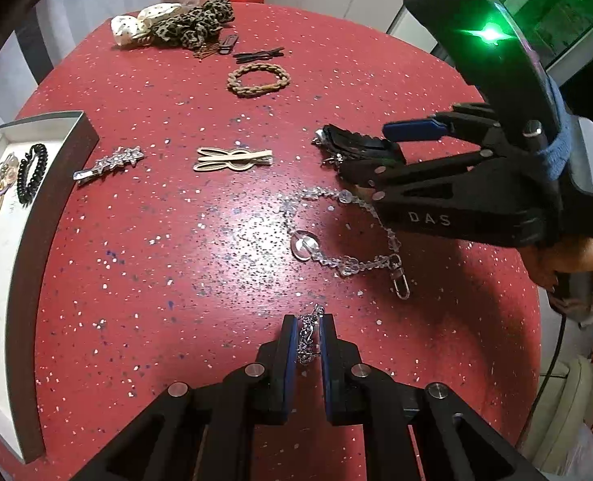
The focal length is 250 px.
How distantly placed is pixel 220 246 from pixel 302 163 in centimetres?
8.5

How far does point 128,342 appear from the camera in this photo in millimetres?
118

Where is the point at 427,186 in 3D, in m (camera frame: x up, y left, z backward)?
(0.026, -0.060, -0.103)

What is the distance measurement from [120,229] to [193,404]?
0.428 feet

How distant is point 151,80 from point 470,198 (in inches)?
11.05

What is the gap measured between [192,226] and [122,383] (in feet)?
0.371

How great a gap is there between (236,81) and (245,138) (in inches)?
3.00

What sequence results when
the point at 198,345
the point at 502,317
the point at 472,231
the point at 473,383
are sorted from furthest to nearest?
the point at 502,317 → the point at 473,383 → the point at 198,345 → the point at 472,231

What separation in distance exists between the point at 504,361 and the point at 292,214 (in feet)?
0.841

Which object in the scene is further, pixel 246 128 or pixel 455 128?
pixel 246 128

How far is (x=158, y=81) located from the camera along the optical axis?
0.183 m

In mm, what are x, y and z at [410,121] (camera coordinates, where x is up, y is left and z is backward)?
(95, -87, -165)

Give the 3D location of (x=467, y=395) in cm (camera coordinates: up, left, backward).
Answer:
(-13.3, -14.8, -14.7)

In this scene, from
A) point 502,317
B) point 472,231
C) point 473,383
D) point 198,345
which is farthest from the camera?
point 502,317

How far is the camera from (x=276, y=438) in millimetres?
117

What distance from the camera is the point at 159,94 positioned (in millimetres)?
177

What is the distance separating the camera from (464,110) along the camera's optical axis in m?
0.140

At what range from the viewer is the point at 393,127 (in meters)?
0.173

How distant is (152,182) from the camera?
0.152 m

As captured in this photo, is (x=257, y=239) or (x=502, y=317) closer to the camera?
(x=257, y=239)

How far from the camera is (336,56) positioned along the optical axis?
0.244 meters

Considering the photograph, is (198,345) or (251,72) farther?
(251,72)

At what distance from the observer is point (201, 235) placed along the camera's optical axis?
148 millimetres
